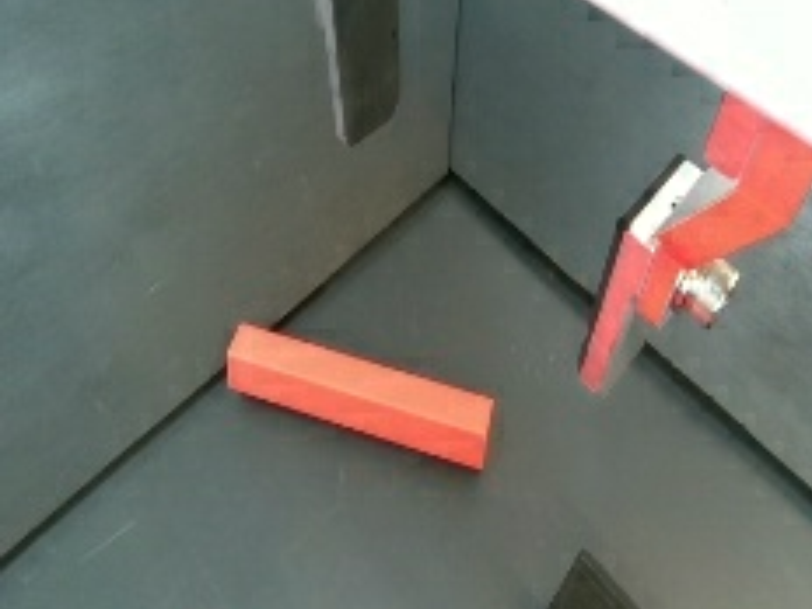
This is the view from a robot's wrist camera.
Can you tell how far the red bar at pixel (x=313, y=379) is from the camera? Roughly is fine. It's about 30 centimeters away.
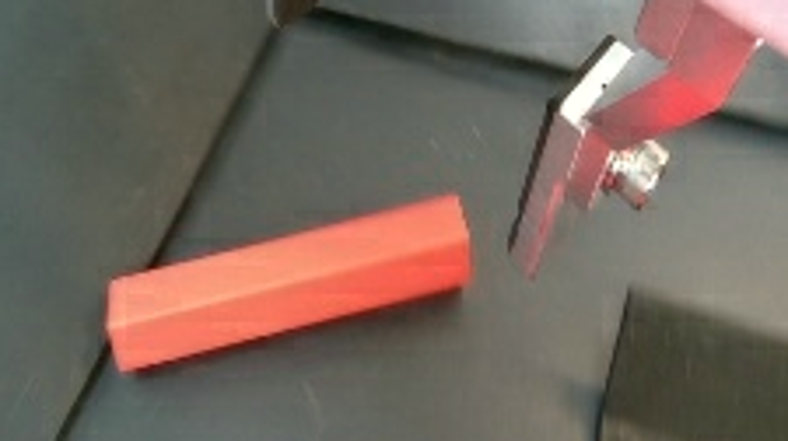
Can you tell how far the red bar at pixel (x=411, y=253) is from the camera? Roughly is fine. It's about 23 centimeters away.
